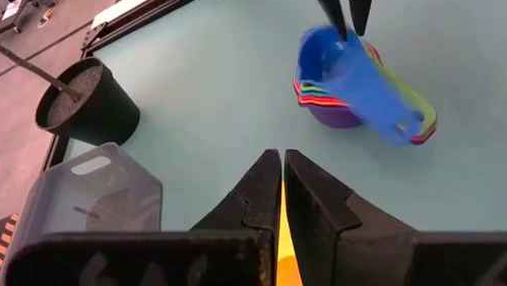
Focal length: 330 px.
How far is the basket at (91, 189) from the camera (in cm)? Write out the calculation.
Physical size ≈ 16.5 cm
Edges: (22, 212), (159, 181)
Size in the image = sqrt((159 - 22)^2 + (212 - 181)^2) = 140 px
Depth = focal length * physical size / size in the image = 330 * 16.5 / 140 = 38.9 cm
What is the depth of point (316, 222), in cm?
6.9
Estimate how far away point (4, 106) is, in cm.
297.2
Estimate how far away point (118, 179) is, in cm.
41.2
